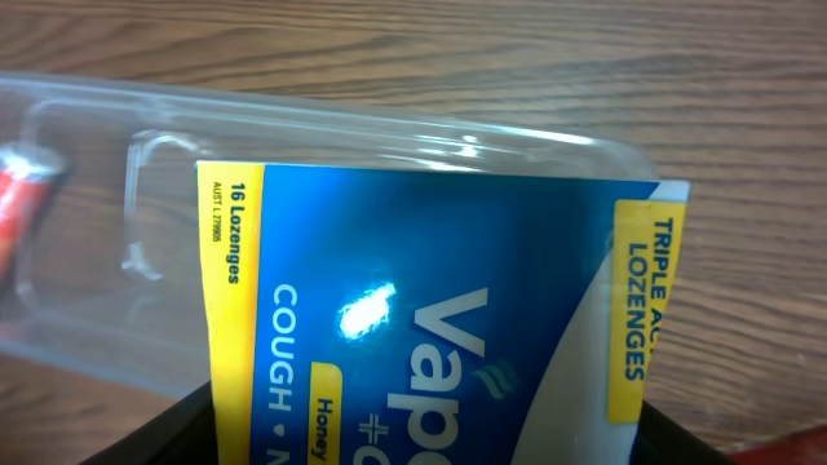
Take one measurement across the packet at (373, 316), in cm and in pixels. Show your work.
Physical size ≈ 7.5 cm
Edges: (207, 312), (660, 324)
Apparent size = √((660 − 207)² + (324 − 312)²) = 453 px
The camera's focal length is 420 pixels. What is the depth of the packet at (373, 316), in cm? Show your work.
Depth = focal length × physical size / apparent size = 420 × 7.5 / 453 = 7.0 cm
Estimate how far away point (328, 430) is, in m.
0.07
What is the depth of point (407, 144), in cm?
25.8
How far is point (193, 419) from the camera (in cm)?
6.6
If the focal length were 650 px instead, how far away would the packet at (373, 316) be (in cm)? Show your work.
Depth = focal length × physical size / apparent size = 650 × 7.5 / 453 = 10.8 cm
